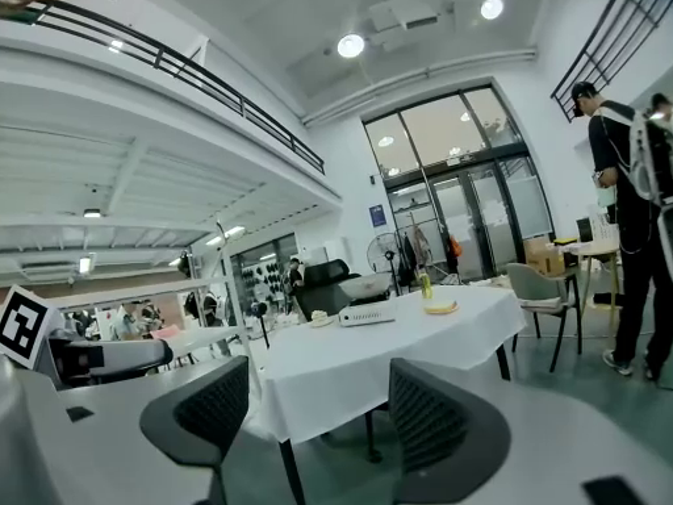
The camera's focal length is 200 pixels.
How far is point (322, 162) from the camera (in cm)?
464.8
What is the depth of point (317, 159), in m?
4.47
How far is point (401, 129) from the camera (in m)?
4.12
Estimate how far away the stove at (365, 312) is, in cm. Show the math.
True size ≈ 27.5 cm
Endpoints: (339, 319), (395, 305)
Size in the image = √((395 − 339)² + (319 − 305)²) = 58 px
Depth = focal length × true size / size in the image = 200 × 27.5 / 58 = 94.8 cm
